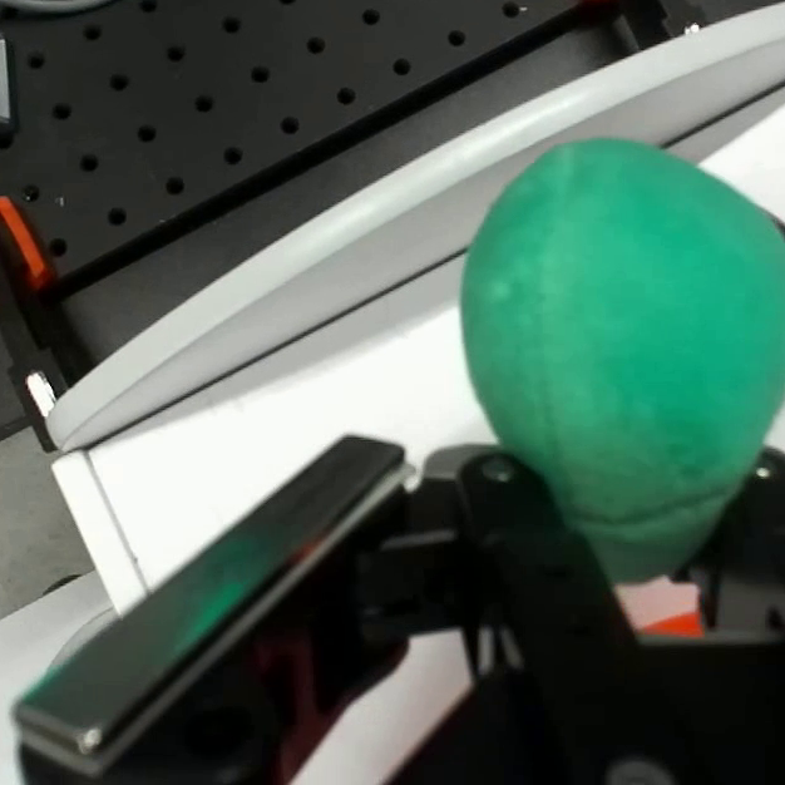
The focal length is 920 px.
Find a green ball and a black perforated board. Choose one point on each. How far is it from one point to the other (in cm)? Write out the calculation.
Green ball: pixel (632, 291), depth: about 12.1 cm
Black perforated board: pixel (331, 15), depth: about 37.5 cm
Offset in the image plane: about 14.0 cm
Depth offset = 37.5 - 12.1 = 25.4 cm
Straight-line distance = sqrt(offset in the image plane^2 + depth offset^2) = sqrt(14.0^2 + 25.4^2) = 29.0 cm
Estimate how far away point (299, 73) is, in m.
0.37
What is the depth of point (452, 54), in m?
0.37
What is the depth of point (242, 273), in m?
0.21
